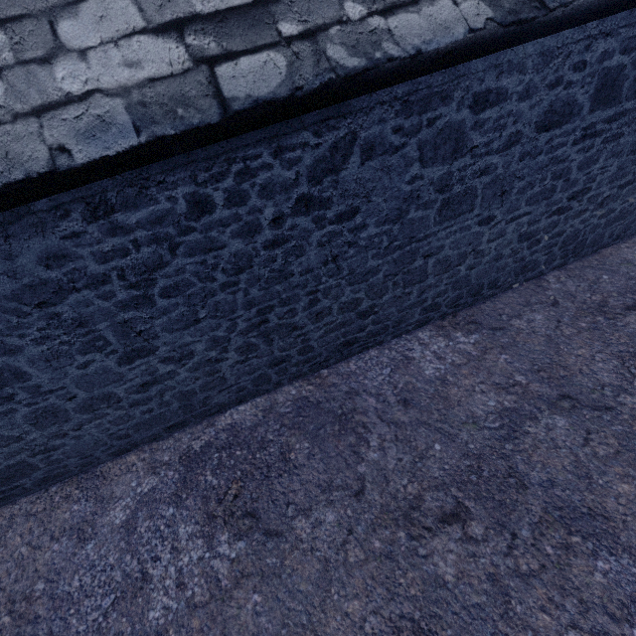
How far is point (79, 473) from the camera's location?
3646mm

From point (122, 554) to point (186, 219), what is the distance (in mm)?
3088

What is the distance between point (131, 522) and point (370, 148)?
410 cm

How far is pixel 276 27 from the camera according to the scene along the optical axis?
2049mm

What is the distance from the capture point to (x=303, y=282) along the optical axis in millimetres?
3123

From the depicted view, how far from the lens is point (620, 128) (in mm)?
3318

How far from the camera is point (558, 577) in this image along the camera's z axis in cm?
224

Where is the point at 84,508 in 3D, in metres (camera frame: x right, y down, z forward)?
(-2.44, 2.00, 3.34)

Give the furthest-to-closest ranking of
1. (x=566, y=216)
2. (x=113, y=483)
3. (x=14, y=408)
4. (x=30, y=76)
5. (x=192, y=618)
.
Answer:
(x=566, y=216), (x=113, y=483), (x=14, y=408), (x=192, y=618), (x=30, y=76)

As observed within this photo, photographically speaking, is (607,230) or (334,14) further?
(607,230)

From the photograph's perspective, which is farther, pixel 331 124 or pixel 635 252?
pixel 635 252

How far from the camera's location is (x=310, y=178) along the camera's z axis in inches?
100

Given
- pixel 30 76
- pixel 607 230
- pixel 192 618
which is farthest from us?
pixel 607 230

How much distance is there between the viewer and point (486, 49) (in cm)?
226

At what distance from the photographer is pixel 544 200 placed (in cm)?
356

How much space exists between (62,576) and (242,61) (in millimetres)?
4490

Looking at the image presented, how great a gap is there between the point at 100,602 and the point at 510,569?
3321mm

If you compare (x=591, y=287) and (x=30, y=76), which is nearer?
(x=30, y=76)

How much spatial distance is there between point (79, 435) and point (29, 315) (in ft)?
5.08

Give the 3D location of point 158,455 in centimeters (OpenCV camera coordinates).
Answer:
(-181, 156, 361)

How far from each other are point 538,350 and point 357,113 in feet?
10.3

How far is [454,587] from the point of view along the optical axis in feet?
7.60

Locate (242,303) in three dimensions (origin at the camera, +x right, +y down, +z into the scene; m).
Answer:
(-0.71, -0.14, 3.03)
